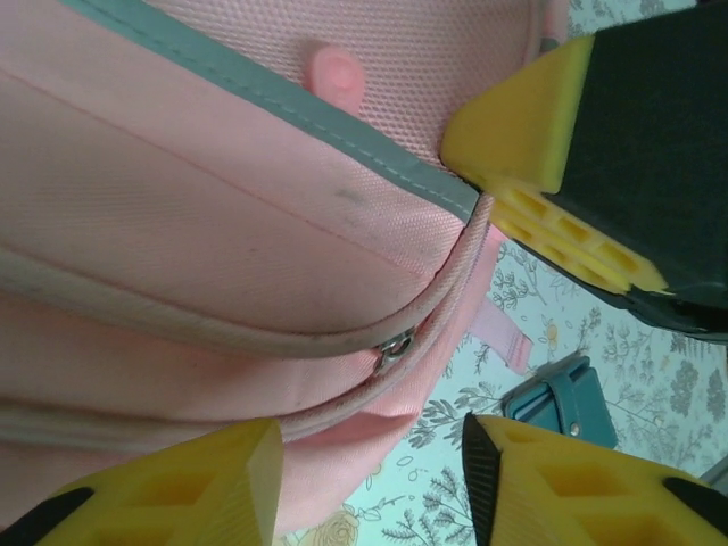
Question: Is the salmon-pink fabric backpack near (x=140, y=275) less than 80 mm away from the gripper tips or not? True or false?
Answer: True.

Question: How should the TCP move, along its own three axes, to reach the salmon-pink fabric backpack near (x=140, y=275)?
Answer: 50 mm to the left, then 30 mm up, then 15 mm forward.

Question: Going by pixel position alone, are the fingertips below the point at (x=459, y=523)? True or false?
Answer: False.

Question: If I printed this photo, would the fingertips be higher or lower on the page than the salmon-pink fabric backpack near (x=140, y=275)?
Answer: Lower.

